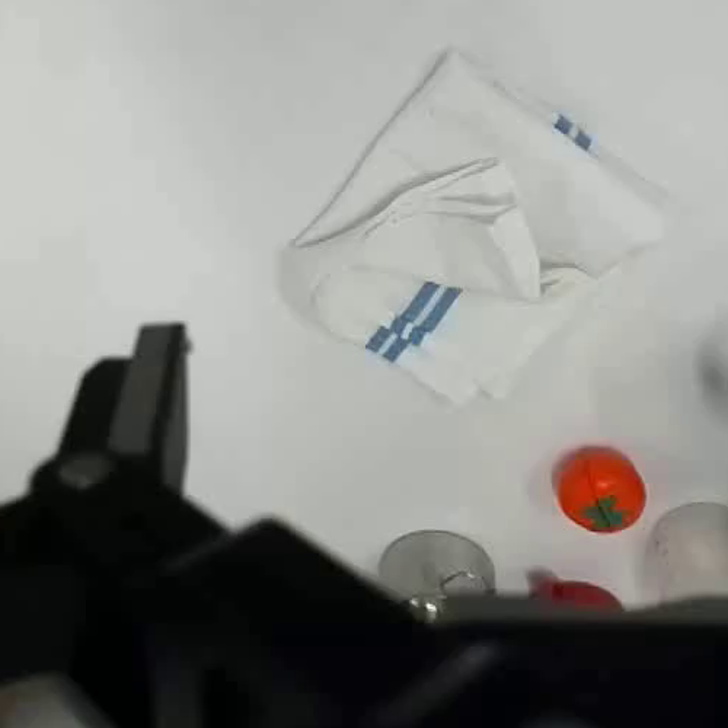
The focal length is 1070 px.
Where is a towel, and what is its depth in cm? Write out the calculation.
Position in the image: (469, 236)
Edges: (365, 157), (565, 319)
Size in the image = √((565 - 365)² + (319 - 157)²) = 257 px
Physical size ≈ 17.3 cm
Distance = focal length · physical size / size in the image = 1070 · 17.3 / 257 = 72.0 cm
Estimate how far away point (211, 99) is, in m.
0.677
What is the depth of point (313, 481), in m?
0.831
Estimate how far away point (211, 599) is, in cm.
8.9
